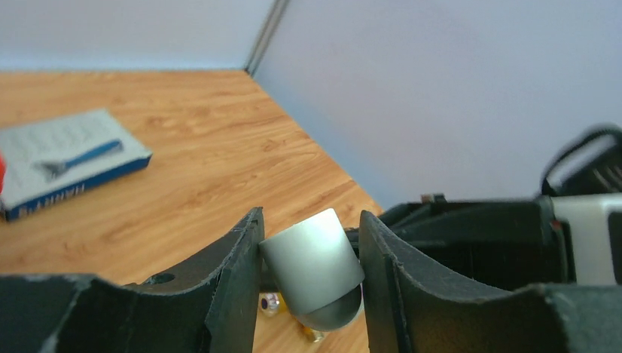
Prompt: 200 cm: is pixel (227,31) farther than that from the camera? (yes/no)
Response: No

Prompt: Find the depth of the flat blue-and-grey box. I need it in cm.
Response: Approx. 43.2 cm

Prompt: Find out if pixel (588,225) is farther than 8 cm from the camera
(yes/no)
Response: Yes

